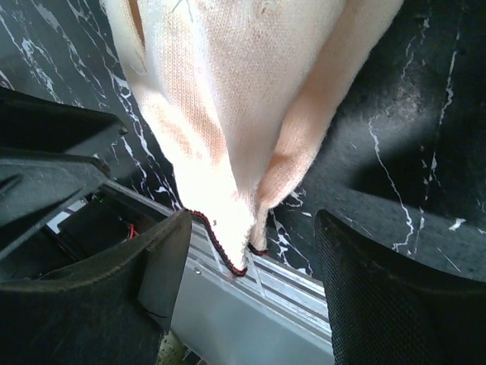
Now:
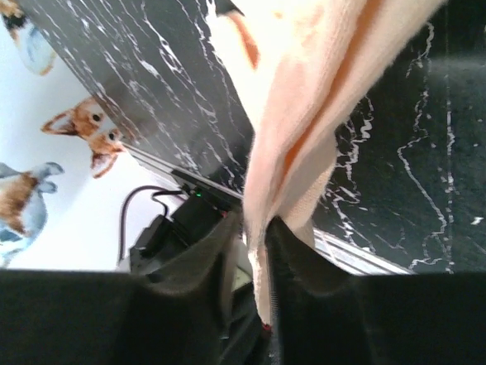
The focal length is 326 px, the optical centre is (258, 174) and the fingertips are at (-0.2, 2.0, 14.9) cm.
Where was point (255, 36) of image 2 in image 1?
out of view
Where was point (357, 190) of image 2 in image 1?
[302, 188]
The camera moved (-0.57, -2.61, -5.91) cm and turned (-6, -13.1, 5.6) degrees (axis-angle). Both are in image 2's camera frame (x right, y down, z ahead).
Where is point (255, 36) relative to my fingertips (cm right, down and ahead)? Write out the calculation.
Match in image 1: out of view, so can't triangulate
Depth ≈ 16.8 cm
Right of the camera = (x - centre x) · depth / focal length = (255 - 258) · 16.8 / 326 = -0.2 cm
Down from the camera = (y - centre y) · depth / focal length = (36 - 174) · 16.8 / 326 = -7.1 cm
Offset = (right, down, depth) - fingertips = (-0.2, -7.1, 16.8) - (-0.2, 2.0, 14.9) = (0.0, -9.1, 1.9) cm
Would closing now pinch that exact spot? no
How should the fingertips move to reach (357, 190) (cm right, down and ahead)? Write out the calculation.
Match in image 1: (302, 188)
Lens distortion: small
Without the rotation = (302, 188) rotated by (6, 13.1, -5.6) degrees = (381, 145)
Parallax in y = 145 - 190 = -45 px
Pixels from centre = 145 - 174 = -29 px
Depth = (focal length · move down - pixels from centre · move ahead) / parallax = (326 · (-2.61) - (-29) · (-5.91)) / (-45) = (-850.86 - 171.39) / (-45) = -1022.25 / (-45) = 22.7 cm
Right of the camera = (x - centre x) · depth / focal length = (357 - 258) · 22.7 / 326 = 6.9 cm
Down from the camera = (y - centre y) · depth / focal length = (190 - 174) · 22.7 / 326 = 1.1 cm
Offset = (right, down, depth) - fingertips = (6.9, 1.1, 22.7) - (-0.2, 2.0, 14.9) = (7.1, -0.9, 7.8) cm
Would closing now pinch that exact spot? no
